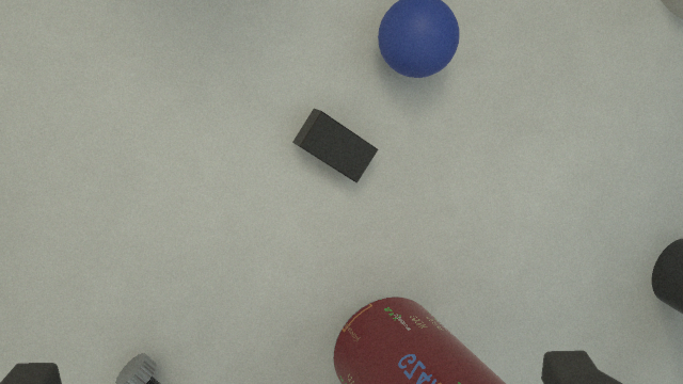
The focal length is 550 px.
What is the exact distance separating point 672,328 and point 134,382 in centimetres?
37.3

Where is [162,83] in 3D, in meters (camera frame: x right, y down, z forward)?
(-0.084, -0.051, 0.260)

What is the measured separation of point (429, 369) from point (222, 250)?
11.9 centimetres

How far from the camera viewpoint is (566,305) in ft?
1.220

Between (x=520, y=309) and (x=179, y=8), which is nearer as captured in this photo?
(x=179, y=8)

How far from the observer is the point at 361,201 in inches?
12.06

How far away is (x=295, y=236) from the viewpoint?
11.76 inches

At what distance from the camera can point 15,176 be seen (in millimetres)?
249

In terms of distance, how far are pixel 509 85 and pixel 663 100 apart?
0.118m

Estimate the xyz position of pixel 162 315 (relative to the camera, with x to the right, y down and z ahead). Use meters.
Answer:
(-0.092, 0.064, 0.285)

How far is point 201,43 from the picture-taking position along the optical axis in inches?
10.29

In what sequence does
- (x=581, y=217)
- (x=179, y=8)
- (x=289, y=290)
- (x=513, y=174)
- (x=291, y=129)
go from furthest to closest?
(x=581, y=217), (x=513, y=174), (x=289, y=290), (x=291, y=129), (x=179, y=8)

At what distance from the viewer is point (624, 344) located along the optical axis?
15.67 inches

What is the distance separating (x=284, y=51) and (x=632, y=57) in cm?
21.9

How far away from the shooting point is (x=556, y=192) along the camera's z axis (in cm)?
34.8

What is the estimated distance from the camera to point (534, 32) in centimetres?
31.7

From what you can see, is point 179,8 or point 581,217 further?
point 581,217
